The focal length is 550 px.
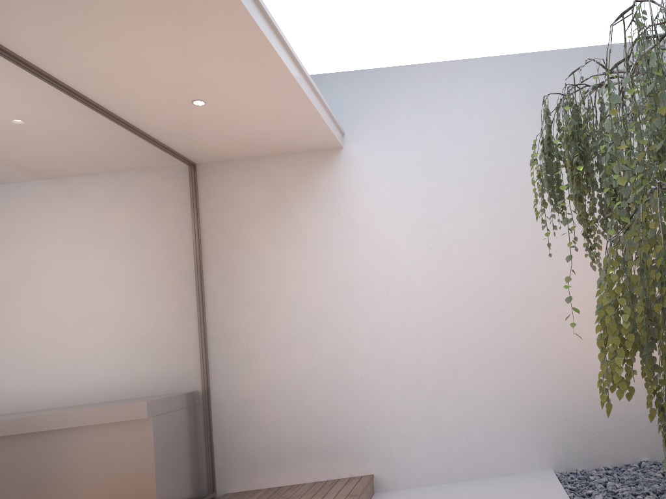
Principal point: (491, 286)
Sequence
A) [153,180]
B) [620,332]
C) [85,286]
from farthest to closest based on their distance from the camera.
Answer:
[153,180]
[85,286]
[620,332]

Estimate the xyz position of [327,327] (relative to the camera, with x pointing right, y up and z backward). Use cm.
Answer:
(-118, -31, -407)

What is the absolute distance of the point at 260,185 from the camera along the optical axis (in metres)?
4.14

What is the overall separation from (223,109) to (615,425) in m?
3.43

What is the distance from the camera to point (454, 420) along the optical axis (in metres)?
4.04

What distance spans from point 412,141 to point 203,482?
2.85 metres

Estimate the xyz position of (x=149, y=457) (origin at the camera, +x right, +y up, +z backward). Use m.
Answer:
(-1.96, -1.01, -3.21)

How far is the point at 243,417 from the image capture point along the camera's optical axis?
3998mm

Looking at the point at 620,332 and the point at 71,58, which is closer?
the point at 620,332

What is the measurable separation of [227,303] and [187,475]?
1.21 m

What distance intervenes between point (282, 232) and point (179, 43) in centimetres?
171

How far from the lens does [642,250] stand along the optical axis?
137cm

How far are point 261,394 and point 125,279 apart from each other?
1.28 m

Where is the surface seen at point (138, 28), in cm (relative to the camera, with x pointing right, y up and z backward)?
(-157, 114, -243)

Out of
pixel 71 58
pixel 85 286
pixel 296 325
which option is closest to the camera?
pixel 71 58

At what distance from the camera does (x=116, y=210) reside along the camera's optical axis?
123 inches

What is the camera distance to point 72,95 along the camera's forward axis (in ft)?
9.40

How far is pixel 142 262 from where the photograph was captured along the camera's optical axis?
333 cm

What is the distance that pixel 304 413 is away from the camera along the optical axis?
401cm

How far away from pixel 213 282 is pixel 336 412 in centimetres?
135

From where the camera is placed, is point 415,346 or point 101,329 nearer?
point 101,329

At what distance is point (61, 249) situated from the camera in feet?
8.78

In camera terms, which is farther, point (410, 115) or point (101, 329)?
point (410, 115)
